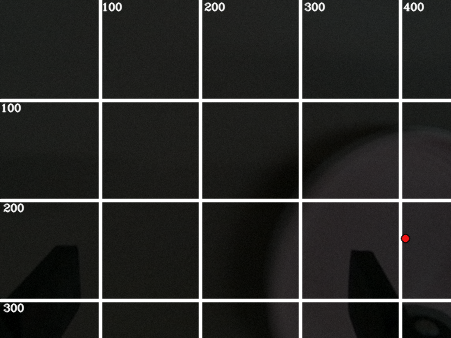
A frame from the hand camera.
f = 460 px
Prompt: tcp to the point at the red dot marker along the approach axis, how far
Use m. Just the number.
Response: 0.16

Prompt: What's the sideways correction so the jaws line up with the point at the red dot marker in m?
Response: 0.13 right

